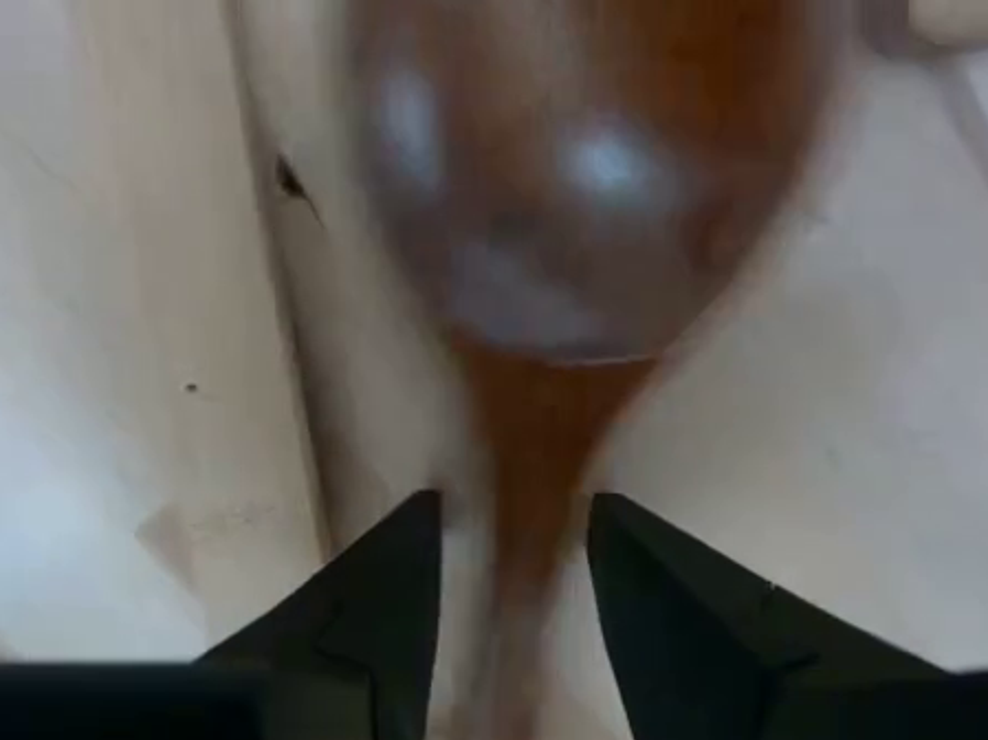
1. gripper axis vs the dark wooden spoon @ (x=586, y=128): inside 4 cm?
no
